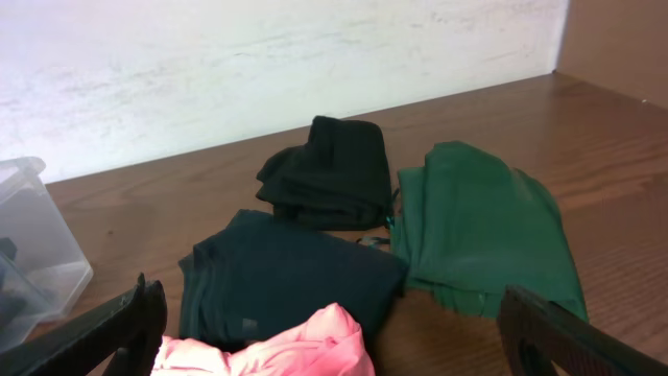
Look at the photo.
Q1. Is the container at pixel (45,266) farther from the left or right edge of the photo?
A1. right

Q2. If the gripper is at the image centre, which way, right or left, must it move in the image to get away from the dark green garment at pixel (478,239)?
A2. left

